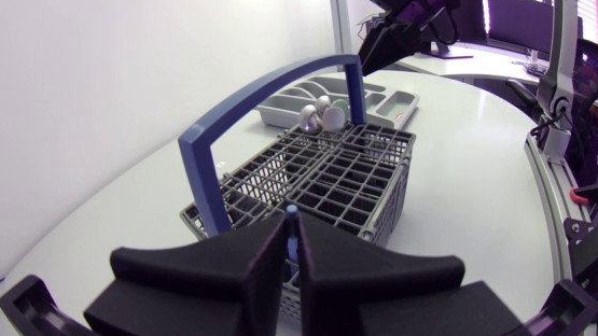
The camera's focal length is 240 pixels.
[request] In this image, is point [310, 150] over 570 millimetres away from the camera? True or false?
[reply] false
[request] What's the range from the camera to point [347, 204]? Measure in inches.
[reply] approximately 7.7 inches
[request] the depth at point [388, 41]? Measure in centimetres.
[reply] approximately 28.2 centimetres
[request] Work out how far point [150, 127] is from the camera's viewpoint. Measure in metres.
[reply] approximately 0.587 metres
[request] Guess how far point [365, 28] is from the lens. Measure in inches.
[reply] approximately 54.8 inches
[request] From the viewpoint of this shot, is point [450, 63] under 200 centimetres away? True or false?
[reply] true
